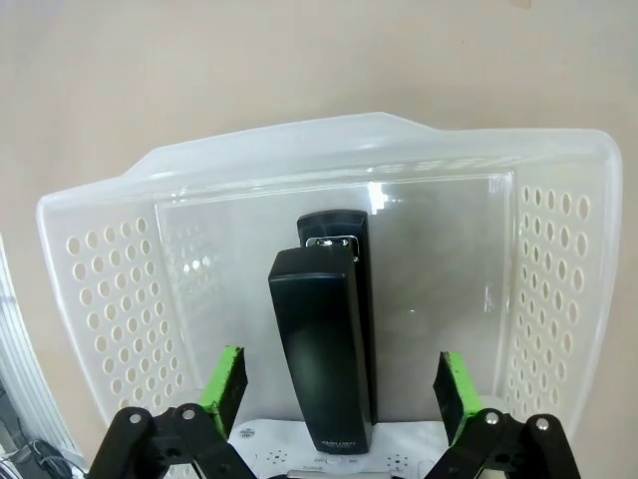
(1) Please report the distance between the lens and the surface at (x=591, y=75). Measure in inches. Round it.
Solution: 5 inches from the camera.
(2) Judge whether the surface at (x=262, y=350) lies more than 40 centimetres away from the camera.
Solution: No.
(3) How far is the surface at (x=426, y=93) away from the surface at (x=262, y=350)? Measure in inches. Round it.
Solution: About 6 inches, straight-line.
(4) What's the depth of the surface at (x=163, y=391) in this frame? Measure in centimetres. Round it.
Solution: About 18 centimetres from the camera.
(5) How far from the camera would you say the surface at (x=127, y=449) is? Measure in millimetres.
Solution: Roughly 77 millimetres from the viewpoint.
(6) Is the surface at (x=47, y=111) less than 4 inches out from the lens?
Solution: No.
